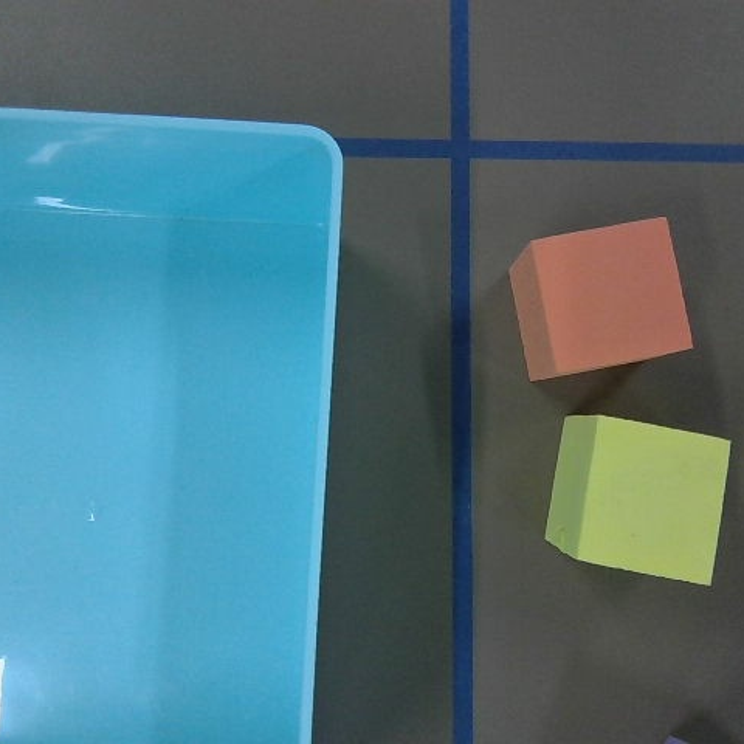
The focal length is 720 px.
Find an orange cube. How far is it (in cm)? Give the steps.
Position in the image: (600, 296)
Edge pixels: (585, 230), (612, 366)
Size in pixels = √((612 − 585)² + (366 − 230)²) = 139 px
Physical size ≈ 6.1 cm
Depth = focal length × physical size ÷ size in pixels = 720 × 6.1 ÷ 139 = 31.6 cm
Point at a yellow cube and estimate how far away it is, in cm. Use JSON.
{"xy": [639, 495], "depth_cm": 31.4}
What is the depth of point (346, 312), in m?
0.37
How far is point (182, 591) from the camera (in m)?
0.36
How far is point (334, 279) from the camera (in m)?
0.28
